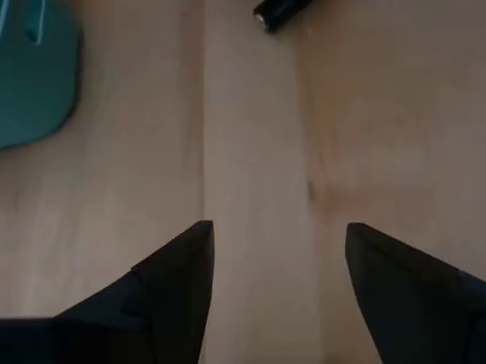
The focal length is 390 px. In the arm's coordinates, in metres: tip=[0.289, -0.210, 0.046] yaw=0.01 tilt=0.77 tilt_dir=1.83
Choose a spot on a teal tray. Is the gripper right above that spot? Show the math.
Teal tray: at (0, 95)
Going straight down, the gripper lands at: (299, 266)
Offset right in the picture: about -0.122 m
Offset up in the picture: about 0.072 m
Picture right, in the arm's axes = (cos(yaw), sin(yaw)) = (cos(0.01), sin(0.01)) = (1.000, 0.010)
Picture up, in the arm's axes = (-sin(yaw), cos(yaw)) = (-0.010, 1.000)
Move = offset right * picture right + offset up * picture up = -0.122 * (1.000, 0.010) + 0.072 * (-0.010, 1.000) = (-0.123, 0.071) m
Goal = tip + move = (0.289, -0.210) + (-0.123, 0.071) = (0.166, -0.139) m
Distance to move = sqrt((-0.123)^2 + 0.071^2) = 0.142 m
Lined up (within 0.02 m)? 0.142 >= 0.02, so no
